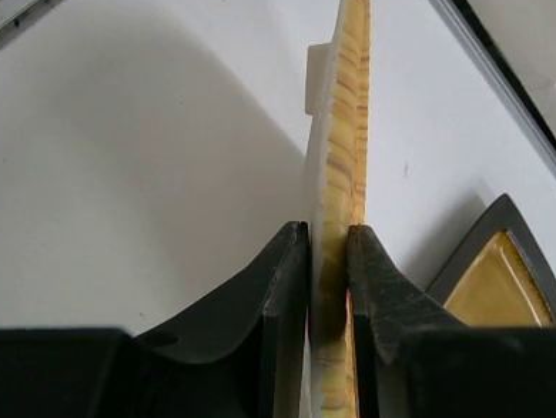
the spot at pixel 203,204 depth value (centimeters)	30.8
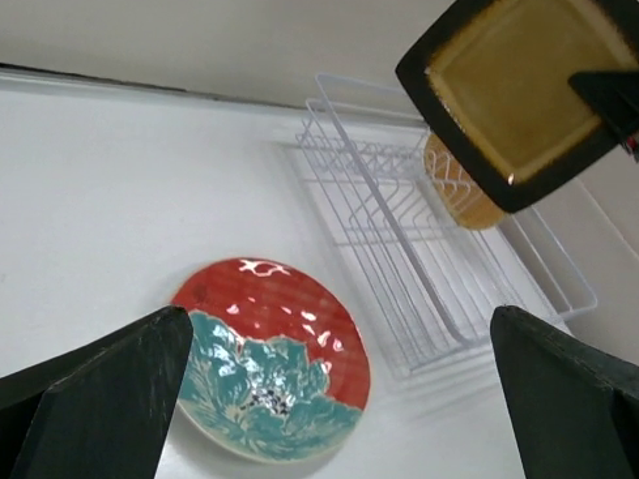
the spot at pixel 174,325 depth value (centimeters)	14.3
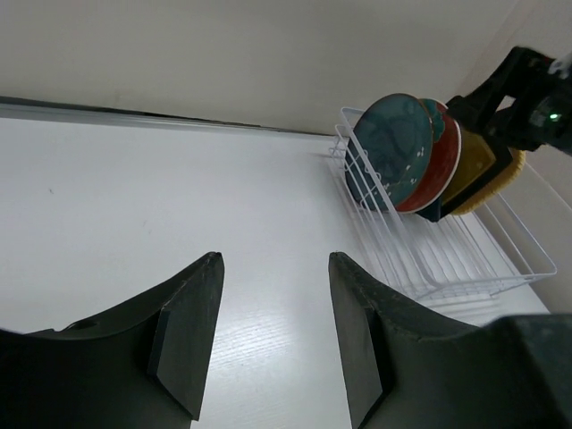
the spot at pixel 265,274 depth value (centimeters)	52.3
